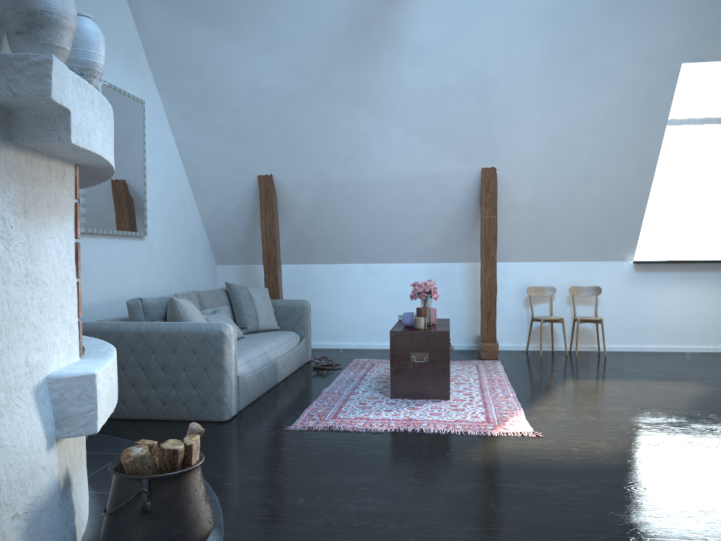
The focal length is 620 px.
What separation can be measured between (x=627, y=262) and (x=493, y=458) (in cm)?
416

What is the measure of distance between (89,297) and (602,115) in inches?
178

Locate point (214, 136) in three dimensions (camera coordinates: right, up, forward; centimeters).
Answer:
(-142, 130, 606)

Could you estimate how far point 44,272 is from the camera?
6.63 ft

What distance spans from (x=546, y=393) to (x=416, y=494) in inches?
88.5

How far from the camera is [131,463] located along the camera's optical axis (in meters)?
2.10

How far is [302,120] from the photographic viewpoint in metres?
5.84

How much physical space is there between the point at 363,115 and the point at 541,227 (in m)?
2.16

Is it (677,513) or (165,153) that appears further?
(165,153)

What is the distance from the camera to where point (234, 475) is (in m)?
2.95

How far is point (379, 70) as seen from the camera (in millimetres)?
5441

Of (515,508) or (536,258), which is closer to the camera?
(515,508)

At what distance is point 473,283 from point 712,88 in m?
2.95

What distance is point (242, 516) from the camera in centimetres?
247

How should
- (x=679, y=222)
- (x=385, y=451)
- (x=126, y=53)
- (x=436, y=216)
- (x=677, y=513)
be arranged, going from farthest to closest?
1. (x=679, y=222)
2. (x=436, y=216)
3. (x=126, y=53)
4. (x=385, y=451)
5. (x=677, y=513)

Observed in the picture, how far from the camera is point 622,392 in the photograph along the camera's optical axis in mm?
4607

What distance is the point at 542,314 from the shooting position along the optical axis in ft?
22.0

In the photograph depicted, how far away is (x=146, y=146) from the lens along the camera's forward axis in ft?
18.2

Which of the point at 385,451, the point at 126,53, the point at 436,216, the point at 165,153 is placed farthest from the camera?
the point at 436,216

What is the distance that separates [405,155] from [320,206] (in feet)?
3.53

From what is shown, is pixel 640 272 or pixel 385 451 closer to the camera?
pixel 385 451

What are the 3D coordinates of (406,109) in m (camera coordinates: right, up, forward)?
(0.42, 1.46, 5.66)

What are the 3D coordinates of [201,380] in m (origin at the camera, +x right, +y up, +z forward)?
(-0.99, -0.69, 3.89)
